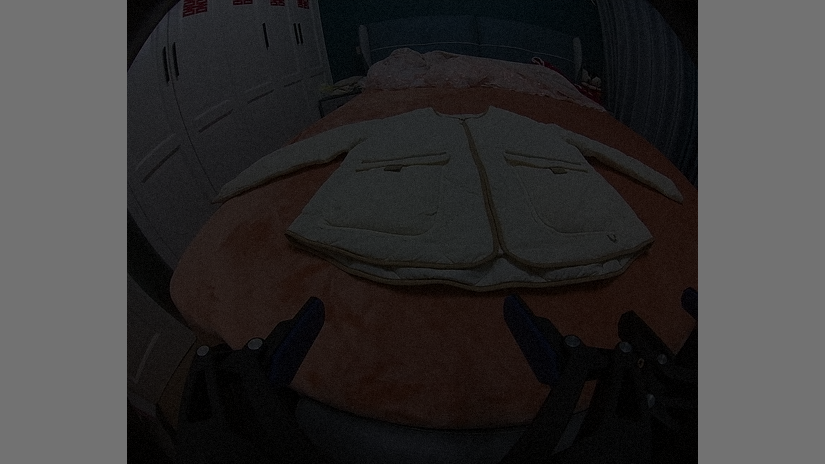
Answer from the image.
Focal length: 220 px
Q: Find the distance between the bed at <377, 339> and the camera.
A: Approx. 6.3 inches.
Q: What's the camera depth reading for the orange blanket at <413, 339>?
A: Approx. 6.3 inches.
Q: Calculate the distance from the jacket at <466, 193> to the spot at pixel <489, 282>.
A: Approx. 4.9 inches.
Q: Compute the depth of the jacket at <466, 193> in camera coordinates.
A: Approx. 10.4 inches.
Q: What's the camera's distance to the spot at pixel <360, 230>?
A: Approx. 9.1 inches.
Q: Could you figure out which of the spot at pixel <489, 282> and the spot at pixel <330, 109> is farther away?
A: The spot at pixel <330, 109>.
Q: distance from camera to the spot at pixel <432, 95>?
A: Approx. 35.6 inches.
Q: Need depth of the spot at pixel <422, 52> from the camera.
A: Approx. 49.2 inches.
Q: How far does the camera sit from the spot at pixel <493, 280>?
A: Approx. 7.1 inches.
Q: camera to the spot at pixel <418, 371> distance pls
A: Approx. 5.6 inches.
